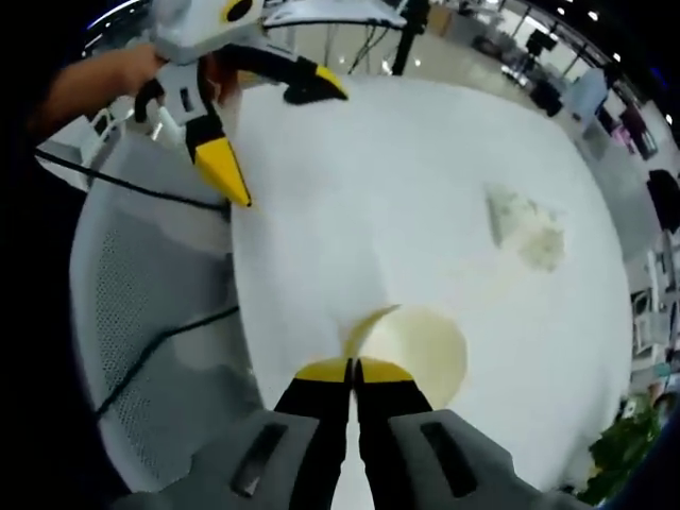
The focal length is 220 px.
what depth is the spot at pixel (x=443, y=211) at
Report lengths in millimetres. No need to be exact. 283 millimetres.
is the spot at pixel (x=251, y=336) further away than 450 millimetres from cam Nope.
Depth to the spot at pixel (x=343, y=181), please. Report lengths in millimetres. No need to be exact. 277 millimetres.
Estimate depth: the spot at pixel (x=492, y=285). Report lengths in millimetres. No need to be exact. 260 millimetres.
